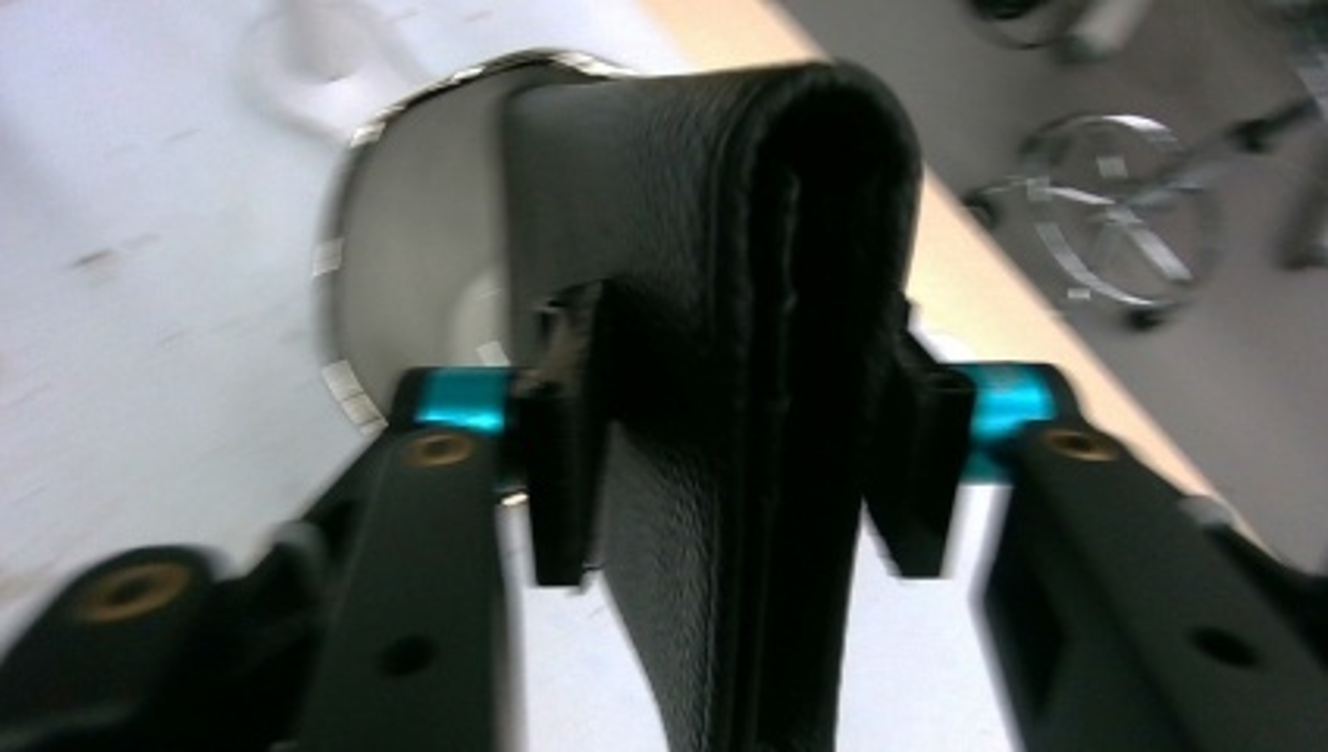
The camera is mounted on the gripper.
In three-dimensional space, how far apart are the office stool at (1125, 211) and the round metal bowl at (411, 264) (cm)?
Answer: Taking depth into account, the office stool at (1125, 211) and the round metal bowl at (411, 264) are 110 cm apart.
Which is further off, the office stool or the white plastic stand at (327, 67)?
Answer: Measured from the camera, the farther of the office stool and the white plastic stand at (327, 67) is the office stool.
